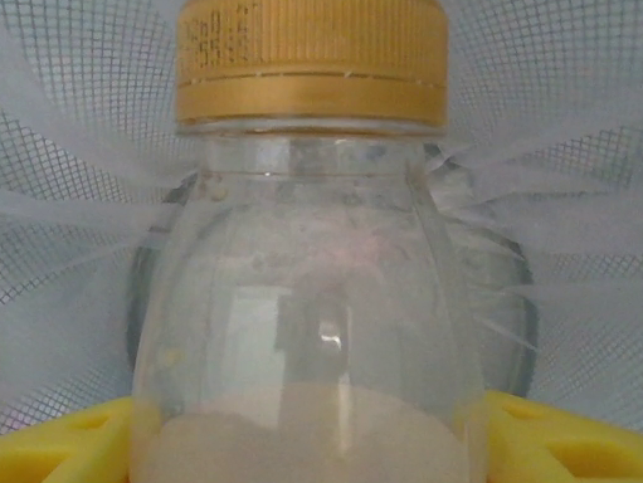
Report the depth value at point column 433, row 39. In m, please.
0.070 metres
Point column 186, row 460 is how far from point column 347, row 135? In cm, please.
4.7 centimetres
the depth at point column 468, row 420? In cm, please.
7.2 centimetres
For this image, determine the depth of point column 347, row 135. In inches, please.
2.6 inches
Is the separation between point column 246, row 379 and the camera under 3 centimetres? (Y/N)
N
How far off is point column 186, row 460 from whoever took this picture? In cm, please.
6.1 centimetres
